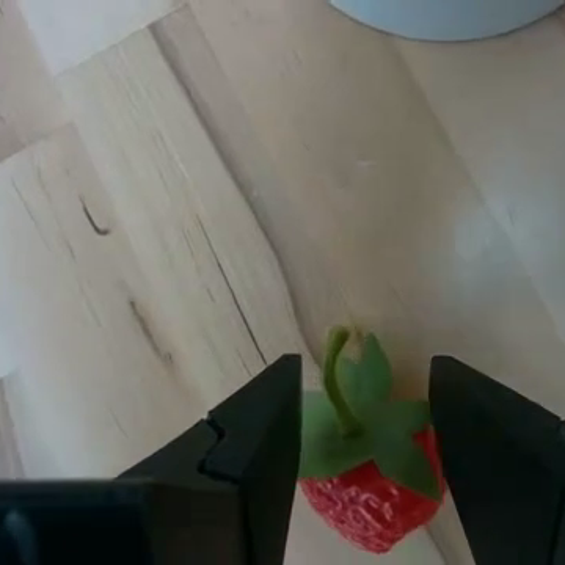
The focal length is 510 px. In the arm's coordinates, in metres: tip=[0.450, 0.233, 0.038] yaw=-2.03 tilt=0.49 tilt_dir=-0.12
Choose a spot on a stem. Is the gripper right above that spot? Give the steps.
Stem: at (350, 422)
Spot straight below the gripper: (373, 372)
Error right in the image ~ -0.005 m
Error up in the image ~ -0.011 m
Image right, in the arm's axes = (cos(yaw), sin(yaw)) = (cos(-2.03), sin(-2.03)) = (-0.443, -0.896)
Image up, in the arm's axes = (-sin(yaw), cos(yaw)) = (0.896, -0.443)
Move = error right * image right + error up * image up = -0.005 * (-0.443, -0.896) + (-0.011) * (0.896, -0.443) = (-0.008, 0.009) m
Target = tip + move = (0.450, 0.233) + (-0.008, 0.009) = (0.442, 0.242) m
Length of the move = sqrt((-0.008)**2 + 0.009**2) = 0.012 m
Lined up (within 0.02 m)? 0.012 < 0.02, so yes
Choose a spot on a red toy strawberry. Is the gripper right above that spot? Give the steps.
Red toy strawberry: at (371, 470)
Spot straight below the gripper: (373, 372)
Error right in the image ~ 0.000 m
Error up in the image ~ -0.020 m
Image right, in the arm's axes = (cos(yaw), sin(yaw)) = (cos(-2.03), sin(-2.03)) = (-0.443, -0.896)
Image up, in the arm's axes = (-sin(yaw), cos(yaw)) = (0.896, -0.443)
Move = error right * image right + error up * image up = 0.000 * (-0.443, -0.896) + (-0.020) * (0.896, -0.443) = (-0.018, 0.009) m
Target = tip + move = (0.450, 0.233) + (-0.018, 0.009) = (0.432, 0.242) m
Length of the move = sqrt((-0.018)**2 + 0.009**2) = 0.02012 m
Lined up (within 0.02 m)? 0.02012 >= 0.02, so no
